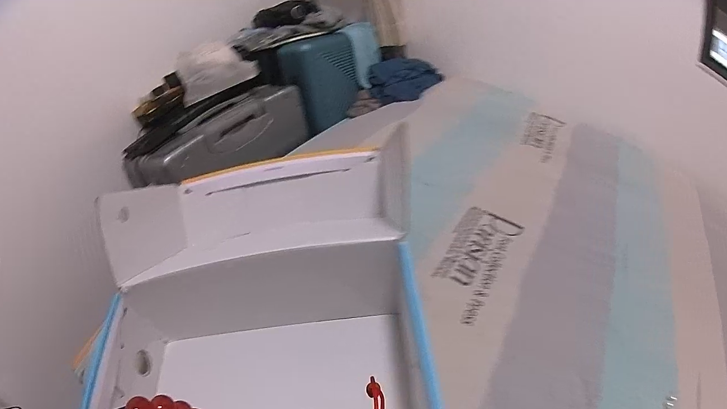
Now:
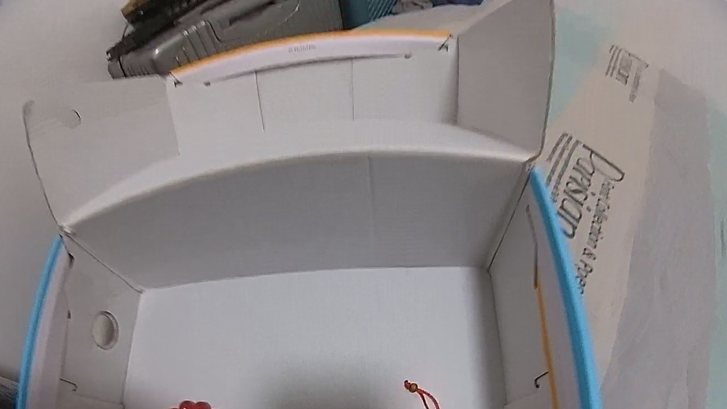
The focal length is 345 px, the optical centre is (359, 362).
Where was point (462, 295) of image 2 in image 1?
[380, 332]
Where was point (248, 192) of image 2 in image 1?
[243, 273]
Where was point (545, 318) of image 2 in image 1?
[410, 326]
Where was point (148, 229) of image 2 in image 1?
[180, 295]
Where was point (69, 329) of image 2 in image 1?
[122, 356]
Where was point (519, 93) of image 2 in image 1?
[398, 196]
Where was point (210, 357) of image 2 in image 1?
[217, 382]
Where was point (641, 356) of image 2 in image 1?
[527, 357]
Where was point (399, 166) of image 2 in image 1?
[325, 254]
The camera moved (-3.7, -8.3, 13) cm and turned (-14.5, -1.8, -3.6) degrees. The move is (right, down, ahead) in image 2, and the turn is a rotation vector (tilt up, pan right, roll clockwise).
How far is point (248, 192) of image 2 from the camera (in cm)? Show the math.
In image 1: (243, 273)
Lens distortion: too large to triangulate
Estimated depth ≈ 18.4 cm
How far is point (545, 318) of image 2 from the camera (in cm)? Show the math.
In image 1: (410, 326)
Lens distortion: too large to triangulate
Estimated depth ≈ 16.1 cm
